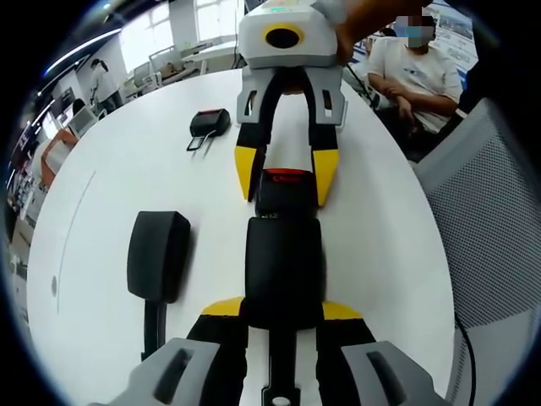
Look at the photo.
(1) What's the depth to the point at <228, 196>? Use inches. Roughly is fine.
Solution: 7 inches
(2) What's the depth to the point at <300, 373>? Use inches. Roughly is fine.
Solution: 4 inches
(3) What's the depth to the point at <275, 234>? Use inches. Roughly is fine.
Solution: 5 inches
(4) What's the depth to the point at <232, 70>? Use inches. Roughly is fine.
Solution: 17 inches
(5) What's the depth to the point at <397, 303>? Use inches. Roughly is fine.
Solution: 5 inches
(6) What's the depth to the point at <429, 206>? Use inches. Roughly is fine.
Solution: 7 inches
